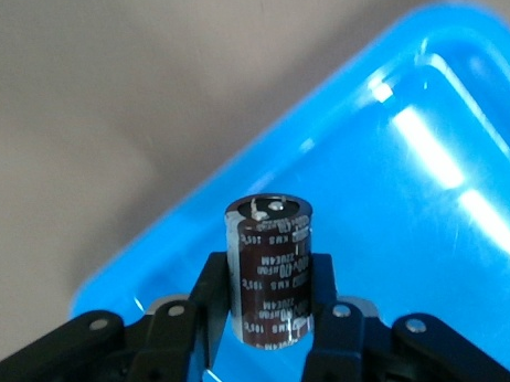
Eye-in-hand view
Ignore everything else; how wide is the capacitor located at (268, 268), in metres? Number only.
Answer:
0.026
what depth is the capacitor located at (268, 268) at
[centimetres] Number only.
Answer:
13.0
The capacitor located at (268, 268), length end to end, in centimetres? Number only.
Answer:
5.0
